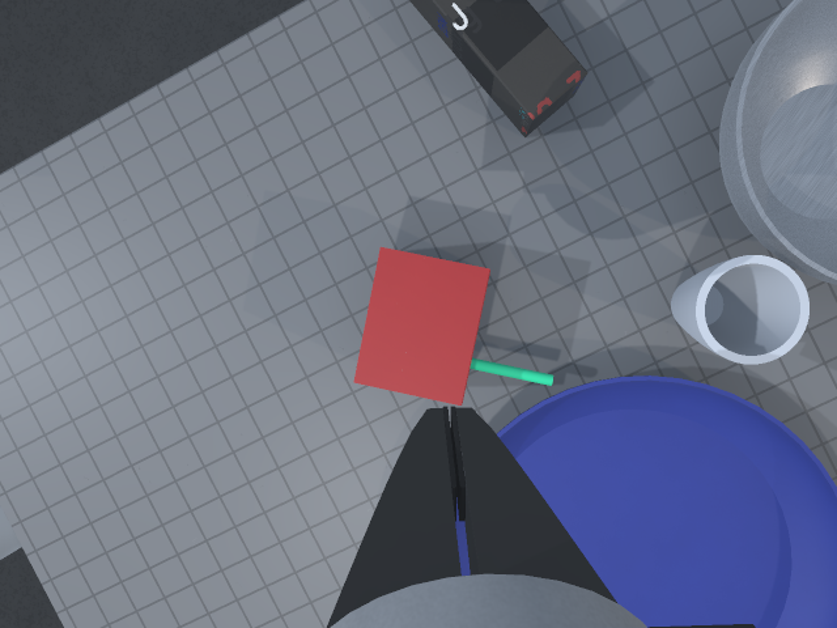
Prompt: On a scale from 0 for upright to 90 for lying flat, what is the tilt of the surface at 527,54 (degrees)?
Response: 90°.

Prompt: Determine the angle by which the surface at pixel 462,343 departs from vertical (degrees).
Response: 90°.

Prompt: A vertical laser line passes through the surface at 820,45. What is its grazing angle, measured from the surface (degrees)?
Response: 48°.

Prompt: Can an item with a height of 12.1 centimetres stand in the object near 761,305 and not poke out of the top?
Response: No.

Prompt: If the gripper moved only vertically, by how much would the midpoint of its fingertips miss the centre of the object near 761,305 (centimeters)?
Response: 13.5 centimetres.

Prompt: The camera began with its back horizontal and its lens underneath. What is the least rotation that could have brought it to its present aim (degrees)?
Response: 5°.

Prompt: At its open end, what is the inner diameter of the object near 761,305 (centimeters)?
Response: 4.1 centimetres.

